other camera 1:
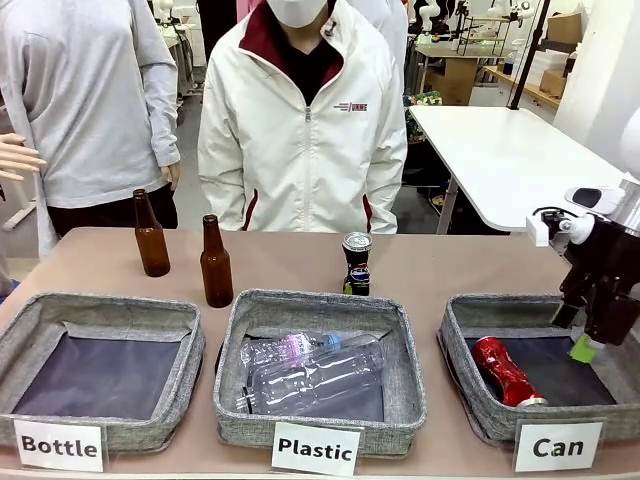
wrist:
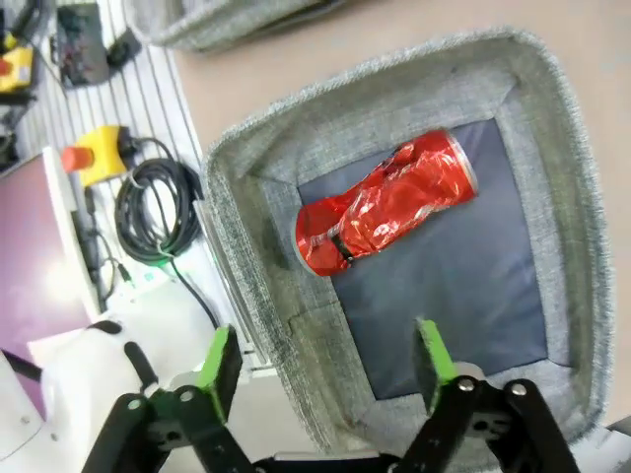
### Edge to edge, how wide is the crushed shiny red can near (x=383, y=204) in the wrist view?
0.049 meters

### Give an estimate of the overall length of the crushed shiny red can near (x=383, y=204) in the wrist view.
0.131 meters

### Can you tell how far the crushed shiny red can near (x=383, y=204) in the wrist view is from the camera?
0.232 meters

